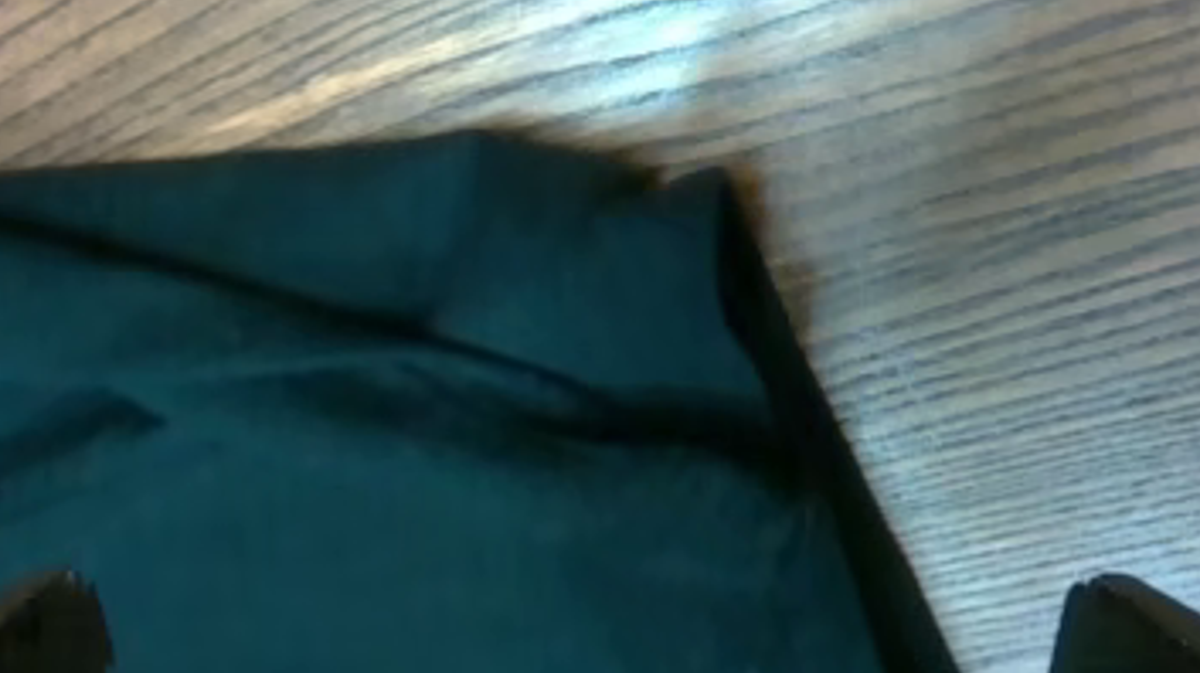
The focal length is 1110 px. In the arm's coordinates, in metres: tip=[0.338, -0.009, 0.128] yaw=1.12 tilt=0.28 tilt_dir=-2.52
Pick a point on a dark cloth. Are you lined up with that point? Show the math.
Dark cloth: at (379, 395)
Going straight down, the gripper lands at: (748, 213)
Offset right in the picture ≈ -0.079 m
Offset up in the picture ≈ -0.047 m
Picture right, in the arm's axes = (cos(yaw), sin(yaw)) = (cos(1.12), sin(1.12)) = (0.436, 0.900)
Picture up, in the arm's axes = (-sin(yaw), cos(yaw)) = (-0.900, 0.436)
Move = offset right × picture right + offset up × picture up = -0.079 × (0.436, 0.900) + (-0.047) × (-0.900, 0.436) = (0.008, -0.092) m
Goal = tip + move = (0.338, -0.009) + (0.008, -0.092) = (0.346, -0.101) m
Distance to move = √(0.008² + (-0.092)²) = 0.092 m
Lined up (within 0.02 m)? 0.092 ≥ 0.02, so no
